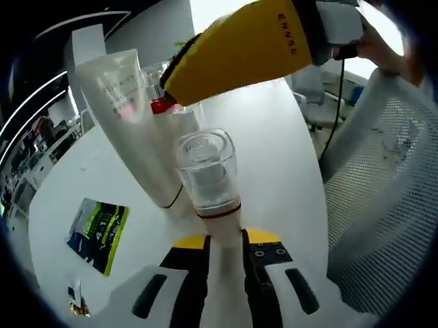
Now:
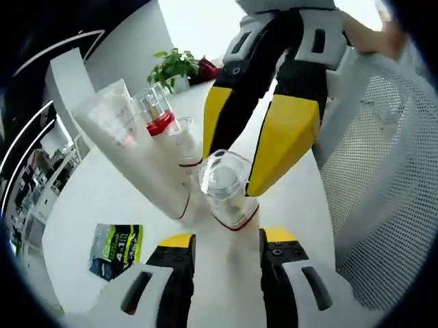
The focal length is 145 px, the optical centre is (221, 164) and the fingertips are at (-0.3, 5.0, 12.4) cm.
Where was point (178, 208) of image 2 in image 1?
[168, 196]
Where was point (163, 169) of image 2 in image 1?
[159, 150]
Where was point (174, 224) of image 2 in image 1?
[160, 213]
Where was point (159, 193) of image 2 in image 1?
[150, 176]
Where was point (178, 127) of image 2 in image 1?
[185, 108]
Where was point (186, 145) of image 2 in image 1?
[189, 129]
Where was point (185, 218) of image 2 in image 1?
[173, 208]
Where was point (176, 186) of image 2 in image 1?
[170, 173]
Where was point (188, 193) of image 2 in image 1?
[182, 182]
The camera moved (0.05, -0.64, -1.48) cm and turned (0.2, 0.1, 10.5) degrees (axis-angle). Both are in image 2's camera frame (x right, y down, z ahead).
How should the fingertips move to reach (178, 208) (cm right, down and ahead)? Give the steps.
Same point in image 1: (168, 196)
Lens distortion: small
With the camera's turn undone = (168, 196) rotated by (-0.2, -0.1, -10.5) degrees = (174, 206)
Shift in x = 174 - 178 = -4 px, too small to triangulate
Depth by eye ≈ 15.5 cm
Right of the camera ≈ -4.9 cm
Down from the camera ≈ 5.0 cm
From the fingertips = (right, down, depth) - fingertips = (-4.9, 5.0, 15.5) - (-0.3, 5.0, 12.4) = (-4.6, 0.0, 3.1) cm
Between the fingers? no
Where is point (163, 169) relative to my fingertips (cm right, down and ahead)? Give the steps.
Same point in image 1: (159, 150)
Lens distortion: small
With the camera's turn undone = (159, 150) rotated by (-0.2, -0.1, -10.5) degrees = (157, 162)
Shift in y = 162 - 169 = -7 px, too small to triangulate
Depth by eye ≈ 13.4 cm
Right of the camera ≈ -5.7 cm
Down from the camera ≈ 0.5 cm
From the fingertips = (right, down, depth) - fingertips = (-5.7, 0.5, 13.4) - (-0.3, 5.0, 12.4) = (-5.4, -4.5, 1.0) cm
Between the fingers? no
